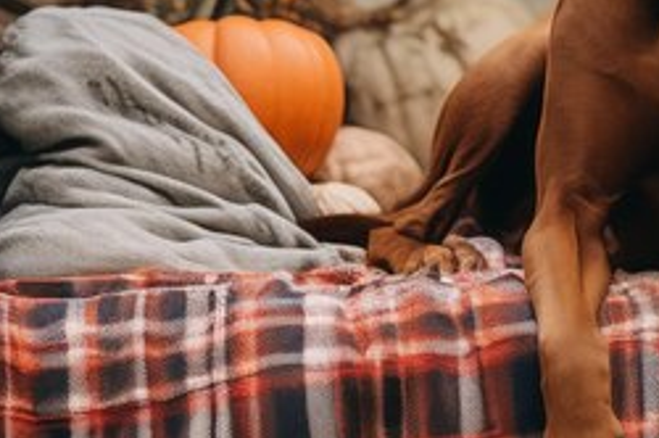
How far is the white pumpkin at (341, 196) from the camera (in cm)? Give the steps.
Endpoints: (317, 205), (379, 205)
Actual span ≈ 11.8 cm
Span in the image = 379 - 317 = 62 px
Focal length ≈ 2120 px
Depth = focal length · actual span / span in the image = 2120 · 11.8 / 62 = 403.5 cm
